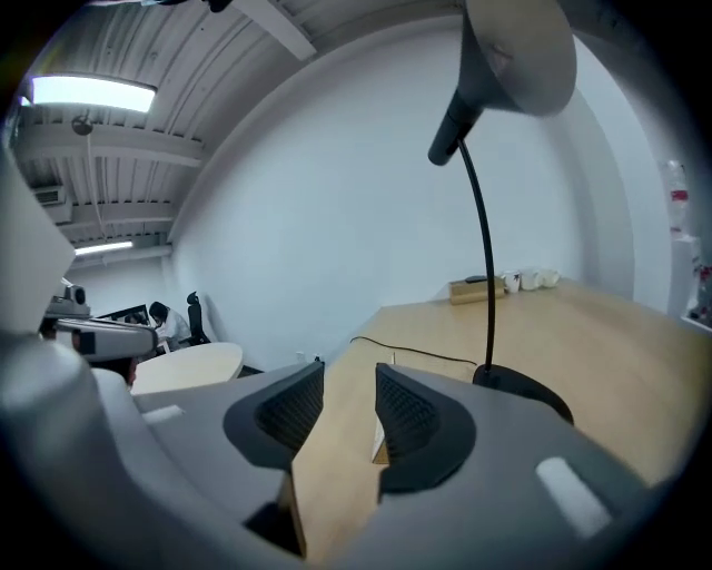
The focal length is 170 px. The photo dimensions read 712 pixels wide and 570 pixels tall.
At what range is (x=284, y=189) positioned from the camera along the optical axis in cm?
106.6

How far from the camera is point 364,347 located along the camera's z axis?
0.524 metres

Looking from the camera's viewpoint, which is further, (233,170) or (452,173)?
(233,170)

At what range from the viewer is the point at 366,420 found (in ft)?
0.818

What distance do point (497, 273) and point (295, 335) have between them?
1.400m

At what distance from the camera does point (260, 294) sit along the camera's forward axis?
1.375 m

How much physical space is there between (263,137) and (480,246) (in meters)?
1.764

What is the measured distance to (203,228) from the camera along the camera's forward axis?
170.7 cm

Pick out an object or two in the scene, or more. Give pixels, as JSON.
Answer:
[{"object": "card stand", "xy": [381, 440]}]

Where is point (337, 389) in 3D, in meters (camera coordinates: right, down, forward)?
(-0.032, 0.249, 0.355)

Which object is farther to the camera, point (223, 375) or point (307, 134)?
point (307, 134)

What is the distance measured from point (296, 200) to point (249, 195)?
573 mm

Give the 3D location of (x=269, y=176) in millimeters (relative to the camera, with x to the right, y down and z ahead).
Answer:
(-629, -823, 1098)

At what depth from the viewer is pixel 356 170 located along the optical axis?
33.12 inches

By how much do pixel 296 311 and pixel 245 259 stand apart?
2.356 ft

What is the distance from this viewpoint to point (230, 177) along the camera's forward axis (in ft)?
4.291

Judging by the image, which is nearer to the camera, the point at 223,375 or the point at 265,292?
the point at 223,375

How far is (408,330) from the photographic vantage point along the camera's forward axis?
0.566 meters
